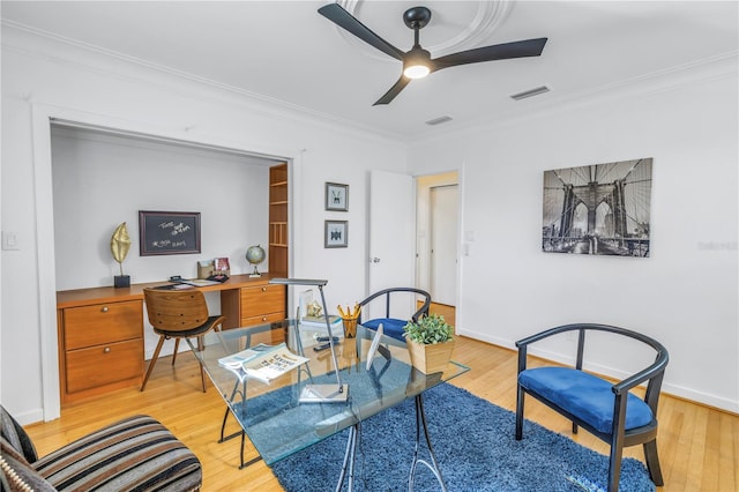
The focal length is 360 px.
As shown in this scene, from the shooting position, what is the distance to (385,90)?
3049mm

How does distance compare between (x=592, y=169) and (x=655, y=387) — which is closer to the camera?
(x=655, y=387)

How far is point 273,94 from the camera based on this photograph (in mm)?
3143

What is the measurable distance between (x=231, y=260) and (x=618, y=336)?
3.80 m

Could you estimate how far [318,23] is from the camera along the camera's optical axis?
6.77ft

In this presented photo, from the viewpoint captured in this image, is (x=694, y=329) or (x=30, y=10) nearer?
(x=30, y=10)

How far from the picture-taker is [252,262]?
3865 millimetres

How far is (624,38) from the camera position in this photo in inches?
86.9

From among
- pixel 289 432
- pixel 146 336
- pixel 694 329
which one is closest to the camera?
pixel 289 432

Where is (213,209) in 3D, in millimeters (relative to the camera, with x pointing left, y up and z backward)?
(1668, 388, -3803)

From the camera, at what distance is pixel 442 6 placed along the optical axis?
6.17 feet

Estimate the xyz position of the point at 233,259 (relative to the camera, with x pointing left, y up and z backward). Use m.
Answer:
(1.51, -0.15, -3.98)

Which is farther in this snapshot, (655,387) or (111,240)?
(111,240)

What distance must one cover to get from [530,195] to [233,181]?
3.12 meters

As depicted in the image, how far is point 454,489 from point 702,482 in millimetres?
1304

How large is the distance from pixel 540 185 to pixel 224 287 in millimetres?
3143

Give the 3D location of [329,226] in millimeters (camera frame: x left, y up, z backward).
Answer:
(436, 209, -3906)

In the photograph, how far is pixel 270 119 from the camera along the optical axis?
338cm

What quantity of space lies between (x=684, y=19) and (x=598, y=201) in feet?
4.55

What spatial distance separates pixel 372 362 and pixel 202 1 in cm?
209

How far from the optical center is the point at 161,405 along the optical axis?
8.43 ft

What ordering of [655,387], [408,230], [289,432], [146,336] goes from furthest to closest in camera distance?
[408,230] > [146,336] > [655,387] > [289,432]

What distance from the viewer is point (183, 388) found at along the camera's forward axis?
2852 mm
